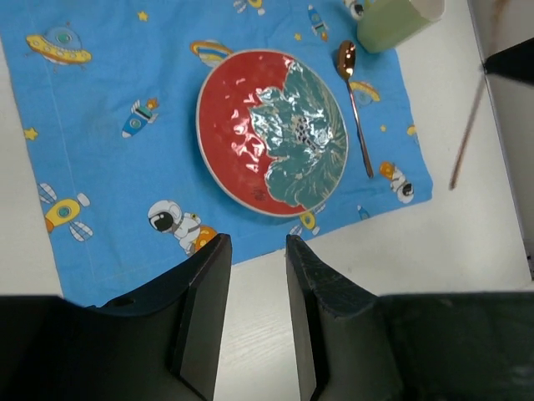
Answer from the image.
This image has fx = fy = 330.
**Question:** Find the depth of the spoon.
**Answer:** From the lens, the spoon is about 48.4cm away.

**Question:** Distance of the blue cartoon placemat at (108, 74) from the gripper fingertips?
**Answer:** The distance from the fingertips to the blue cartoon placemat is 30.2cm.

**Question:** How much distance separates the camera from the plate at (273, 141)?
**Answer:** As far as I can tell, the plate is 42.1cm from the camera.

**Question:** is the plate more right than the gripper fingers
Reply YES or NO.
**Answer:** YES.

**Question:** Quick one: lateral offset from the jaws to the spoon?
**Answer:** In the left-right direction, the spoon is displaced from the claw by 12.4cm right.

